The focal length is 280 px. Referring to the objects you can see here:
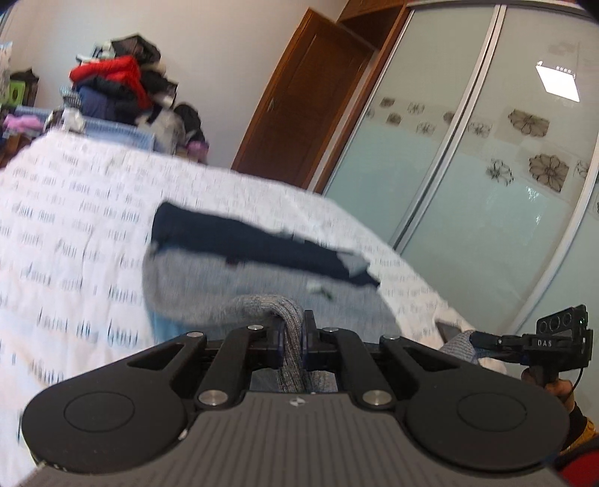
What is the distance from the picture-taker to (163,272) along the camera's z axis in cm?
33.5

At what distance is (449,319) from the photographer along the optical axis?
1.959ft

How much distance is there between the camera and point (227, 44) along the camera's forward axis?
6.661 ft

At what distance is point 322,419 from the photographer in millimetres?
54

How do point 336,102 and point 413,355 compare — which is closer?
point 413,355

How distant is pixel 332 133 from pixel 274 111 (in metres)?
0.717

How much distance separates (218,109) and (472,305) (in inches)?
101.00

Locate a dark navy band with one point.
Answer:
(258, 248)

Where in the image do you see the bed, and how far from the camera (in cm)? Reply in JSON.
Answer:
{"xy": [75, 209], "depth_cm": 35.0}

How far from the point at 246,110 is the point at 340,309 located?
2.585 meters

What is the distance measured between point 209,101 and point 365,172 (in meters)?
1.680

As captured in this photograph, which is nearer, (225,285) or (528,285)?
(225,285)

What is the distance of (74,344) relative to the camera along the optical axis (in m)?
0.184

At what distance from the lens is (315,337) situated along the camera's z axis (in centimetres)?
9.9

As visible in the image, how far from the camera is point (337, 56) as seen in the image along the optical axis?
2.455 meters

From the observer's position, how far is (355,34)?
2.363m

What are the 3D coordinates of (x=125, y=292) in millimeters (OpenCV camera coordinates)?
(-197, 48, 278)

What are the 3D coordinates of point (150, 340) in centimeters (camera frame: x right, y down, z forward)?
(-14.4, 8.9, 24.1)

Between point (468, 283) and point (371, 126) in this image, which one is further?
point (371, 126)
